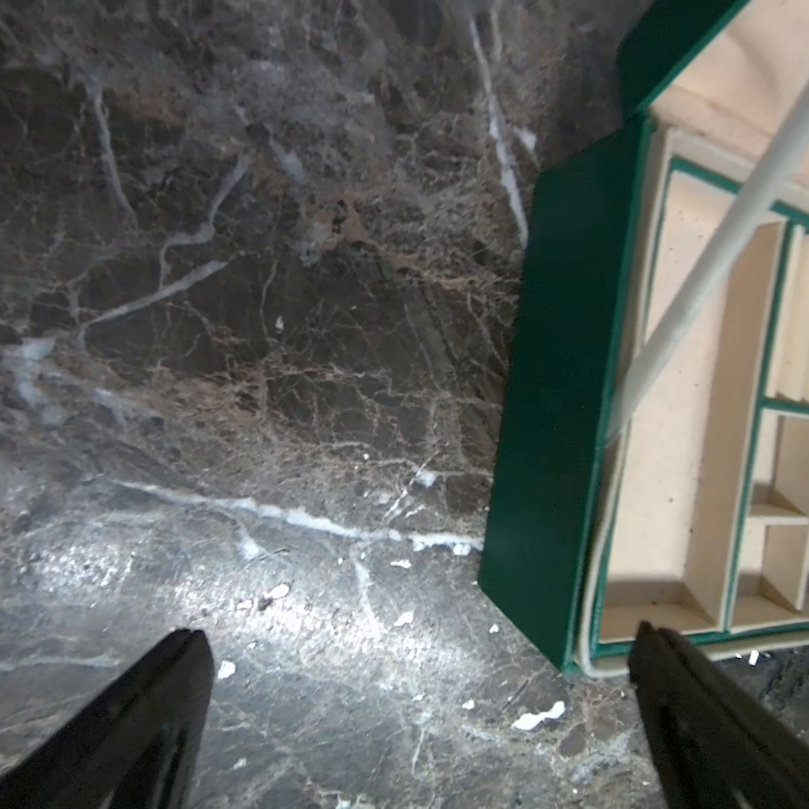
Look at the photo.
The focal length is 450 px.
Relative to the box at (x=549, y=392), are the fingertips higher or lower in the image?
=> lower
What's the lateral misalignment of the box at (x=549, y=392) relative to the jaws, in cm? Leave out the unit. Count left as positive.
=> -4.8
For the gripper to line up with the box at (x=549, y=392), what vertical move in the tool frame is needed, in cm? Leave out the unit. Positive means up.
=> 1.1
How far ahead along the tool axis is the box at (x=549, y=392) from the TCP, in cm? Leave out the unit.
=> 9.0
